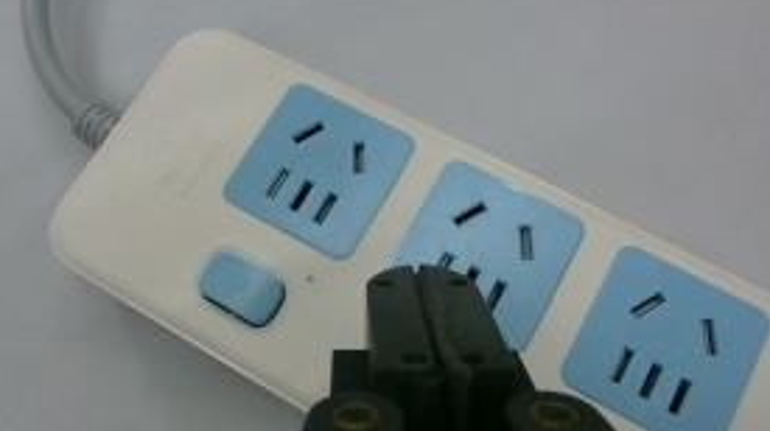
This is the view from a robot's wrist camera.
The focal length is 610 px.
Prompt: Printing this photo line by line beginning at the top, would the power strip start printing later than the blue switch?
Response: No

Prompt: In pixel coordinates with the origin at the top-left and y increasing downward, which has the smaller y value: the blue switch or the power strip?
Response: The power strip

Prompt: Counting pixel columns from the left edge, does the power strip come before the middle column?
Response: Yes

